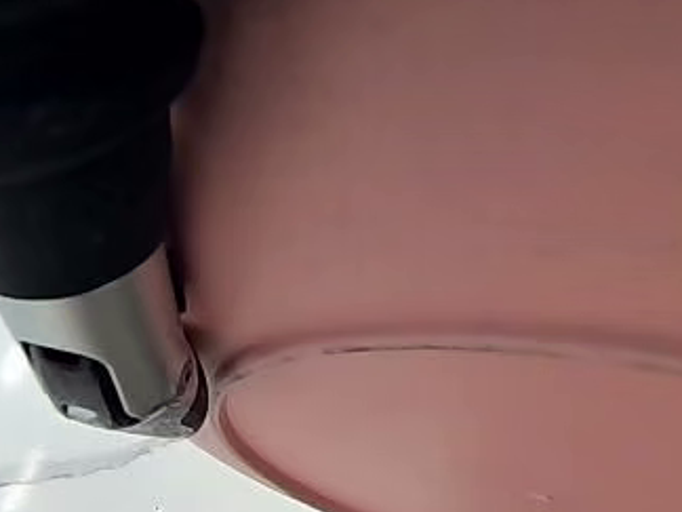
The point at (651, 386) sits 0.088 m from the camera.
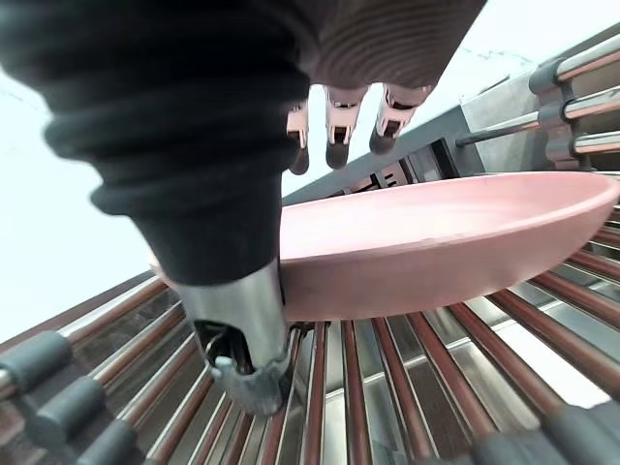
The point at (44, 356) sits 0.067 m from the camera.
